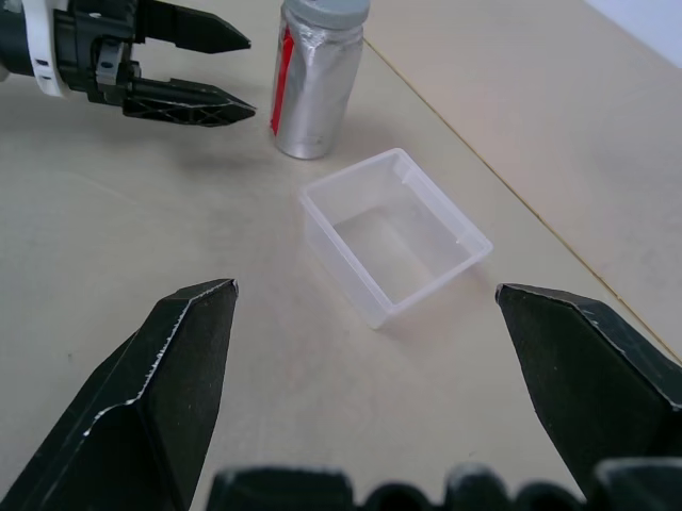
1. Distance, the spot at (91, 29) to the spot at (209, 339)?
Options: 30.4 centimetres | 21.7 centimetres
21.7 centimetres
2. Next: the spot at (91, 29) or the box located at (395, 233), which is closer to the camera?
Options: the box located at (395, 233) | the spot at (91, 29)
the spot at (91, 29)
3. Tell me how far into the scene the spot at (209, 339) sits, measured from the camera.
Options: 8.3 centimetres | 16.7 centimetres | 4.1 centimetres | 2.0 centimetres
8.3 centimetres
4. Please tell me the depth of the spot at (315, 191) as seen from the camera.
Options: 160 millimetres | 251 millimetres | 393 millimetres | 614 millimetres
251 millimetres
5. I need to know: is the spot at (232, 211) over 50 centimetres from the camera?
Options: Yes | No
No
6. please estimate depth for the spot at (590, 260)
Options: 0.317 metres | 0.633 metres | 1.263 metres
0.317 metres
